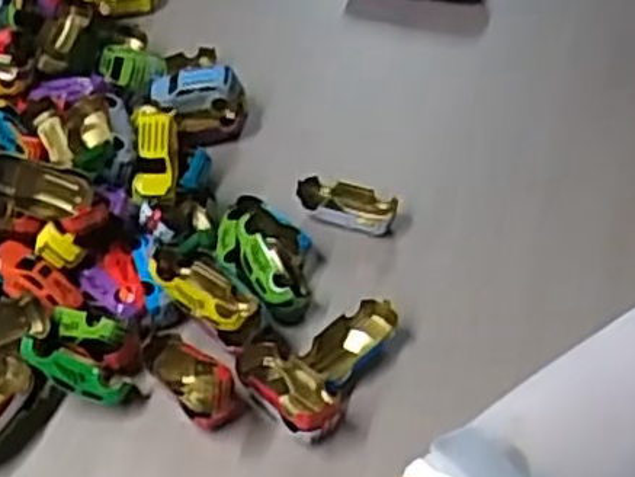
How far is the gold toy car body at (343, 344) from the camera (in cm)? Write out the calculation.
Opposite edges: (318, 373), (390, 301)
Physical size ≈ 5.6 cm
Size in the image = √((390 - 318)² + (373 - 301)²) = 102 px
Focal length ≈ 960 px
Depth = focal length × physical size / size in the image = 960 × 5.6 / 102 = 52.7 cm
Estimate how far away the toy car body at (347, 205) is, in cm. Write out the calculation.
Opposite edges: (296, 191), (395, 218)
Physical size ≈ 6.6 cm
Size in the image = √((395 - 296)² + (218 - 191)²) = 103 px
Depth = focal length × physical size / size in the image = 960 × 6.6 / 103 = 61.5 cm
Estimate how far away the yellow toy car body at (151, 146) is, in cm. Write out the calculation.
Opposite edges: (154, 106), (154, 199)
Physical size ≈ 5.8 cm
Size in the image = 199 - 106 = 93 px
Depth = focal length × physical size / size in the image = 960 × 5.8 / 93 = 59.9 cm
